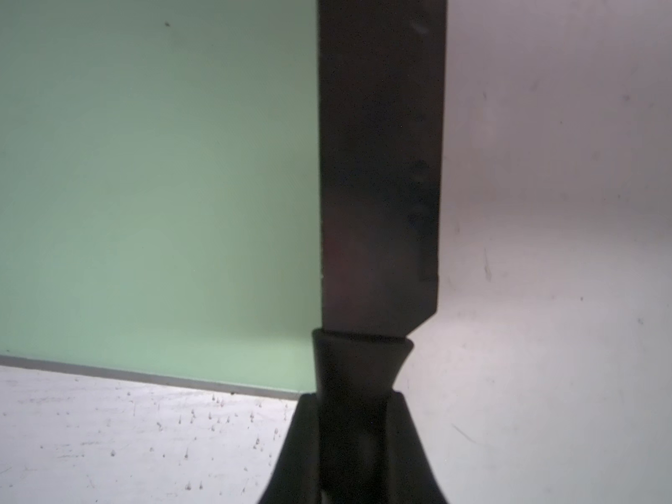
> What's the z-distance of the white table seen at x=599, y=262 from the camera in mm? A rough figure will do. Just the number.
165
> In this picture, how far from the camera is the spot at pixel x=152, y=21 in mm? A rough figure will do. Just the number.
134
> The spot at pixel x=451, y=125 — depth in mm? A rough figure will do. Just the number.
150
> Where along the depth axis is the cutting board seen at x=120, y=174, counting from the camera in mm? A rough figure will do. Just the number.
138
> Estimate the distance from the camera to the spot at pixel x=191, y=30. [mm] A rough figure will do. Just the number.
136
